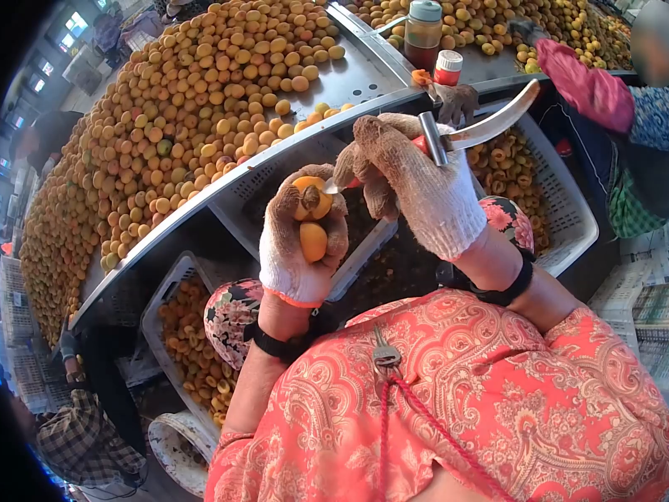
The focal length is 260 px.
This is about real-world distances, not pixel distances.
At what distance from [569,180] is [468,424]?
79.4 cm

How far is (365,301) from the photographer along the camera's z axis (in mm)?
809

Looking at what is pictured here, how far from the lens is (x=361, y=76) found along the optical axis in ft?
1.718

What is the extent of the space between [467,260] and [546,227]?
2.654 ft

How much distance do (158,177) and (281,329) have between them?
540mm

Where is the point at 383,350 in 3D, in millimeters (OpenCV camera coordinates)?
(45, 94, 227)

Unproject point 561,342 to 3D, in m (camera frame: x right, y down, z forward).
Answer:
(0.212, 0.091, 0.160)

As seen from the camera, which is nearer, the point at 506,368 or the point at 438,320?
the point at 506,368

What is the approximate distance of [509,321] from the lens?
18.3cm

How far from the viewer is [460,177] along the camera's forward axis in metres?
0.149

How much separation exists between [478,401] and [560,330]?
0.456 ft

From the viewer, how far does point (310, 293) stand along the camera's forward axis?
0.829 feet

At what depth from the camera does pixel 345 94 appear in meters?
0.504

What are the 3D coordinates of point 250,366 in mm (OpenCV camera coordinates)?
(-98, 130, 259)

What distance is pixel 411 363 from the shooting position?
198 mm

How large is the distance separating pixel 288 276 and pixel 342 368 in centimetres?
9.6

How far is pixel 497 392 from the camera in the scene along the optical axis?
13.4 centimetres

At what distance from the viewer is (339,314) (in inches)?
32.15

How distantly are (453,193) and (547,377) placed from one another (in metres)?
0.156
